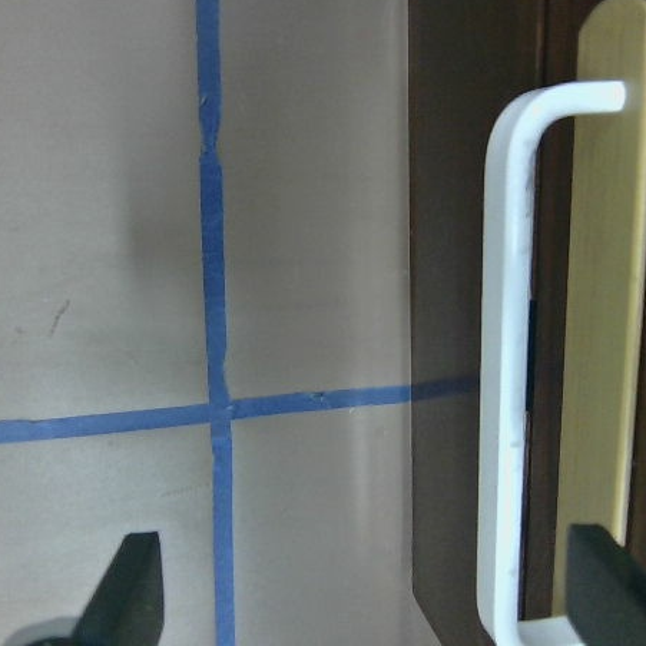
the white handle at x=522, y=123 lateral offset (centimetres; positive means right): 3.9
end effector to the white handle at x=522, y=123 axial (centimetres): 1.3
